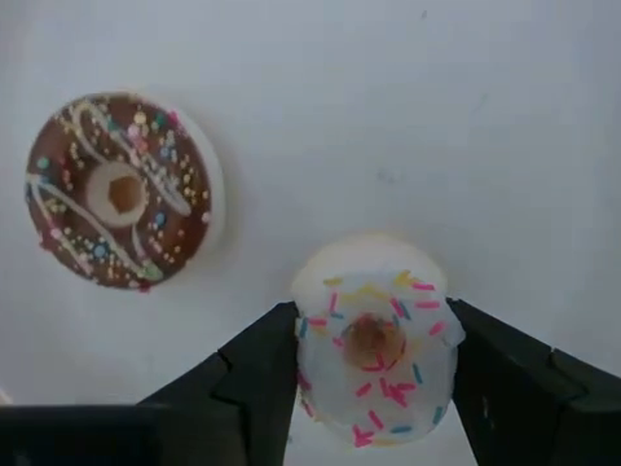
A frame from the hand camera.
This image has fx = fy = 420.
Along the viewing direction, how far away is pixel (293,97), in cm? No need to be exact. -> 10 cm
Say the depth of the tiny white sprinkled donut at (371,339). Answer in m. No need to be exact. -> 0.09 m
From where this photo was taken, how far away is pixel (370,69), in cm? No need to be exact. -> 10 cm
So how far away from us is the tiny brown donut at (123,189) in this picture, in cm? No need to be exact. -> 10 cm
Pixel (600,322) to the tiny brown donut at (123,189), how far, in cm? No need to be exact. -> 12 cm
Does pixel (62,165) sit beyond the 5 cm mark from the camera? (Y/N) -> Y
